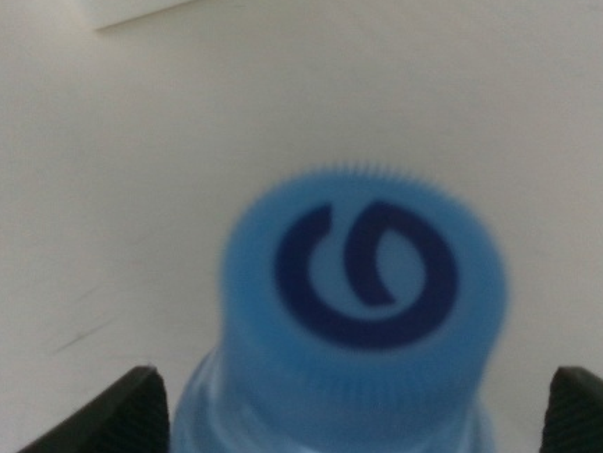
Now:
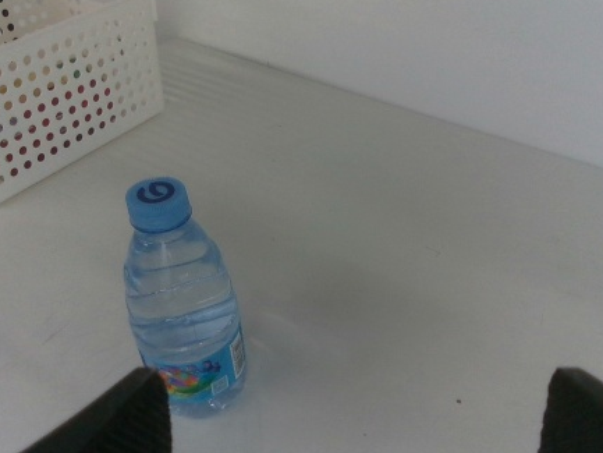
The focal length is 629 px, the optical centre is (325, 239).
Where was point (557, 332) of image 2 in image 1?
out of view
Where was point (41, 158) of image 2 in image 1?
out of view
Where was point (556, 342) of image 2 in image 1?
out of view
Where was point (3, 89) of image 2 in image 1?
out of view
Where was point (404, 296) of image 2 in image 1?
out of view
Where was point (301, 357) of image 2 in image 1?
out of view
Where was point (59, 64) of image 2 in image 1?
out of view
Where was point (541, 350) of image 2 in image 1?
out of view
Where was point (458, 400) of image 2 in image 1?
out of view
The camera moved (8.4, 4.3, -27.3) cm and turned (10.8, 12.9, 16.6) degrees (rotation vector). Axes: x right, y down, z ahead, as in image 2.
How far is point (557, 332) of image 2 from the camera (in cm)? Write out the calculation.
Match in image 1: out of view, so can't triangulate
Depth by eye ≈ 47.0 cm
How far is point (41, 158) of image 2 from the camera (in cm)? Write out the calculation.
Match in image 1: out of view, so can't triangulate
Depth by eye ≈ 61.8 cm
